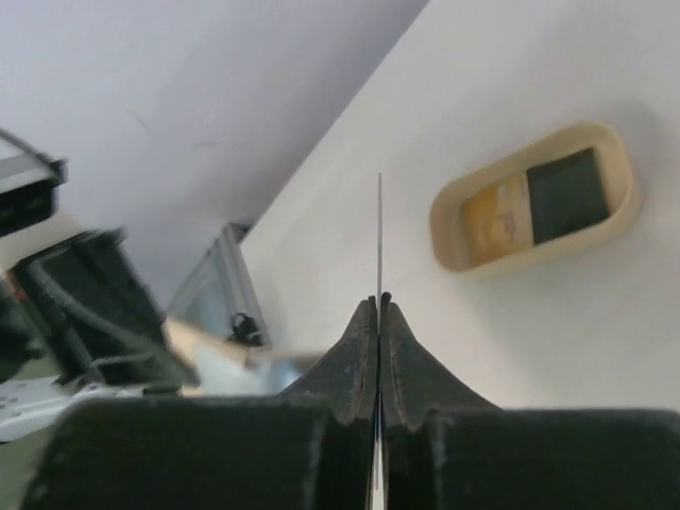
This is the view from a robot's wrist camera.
Measure the straight-line distance from the spot at (138, 79) to the spot at (204, 180). In mm, please. -> 187 mm.
Measure the straight-line distance from the spot at (230, 435) to the spot at (171, 183). In mm, please. -> 793 mm.
Measure the straight-line distance from the spot at (670, 302) to the spot at (606, 86). In mm, please. -> 207 mm.
Quick one: the spot at (606, 86) or the spot at (230, 435), which is farther out from the camera? -> The spot at (606, 86).
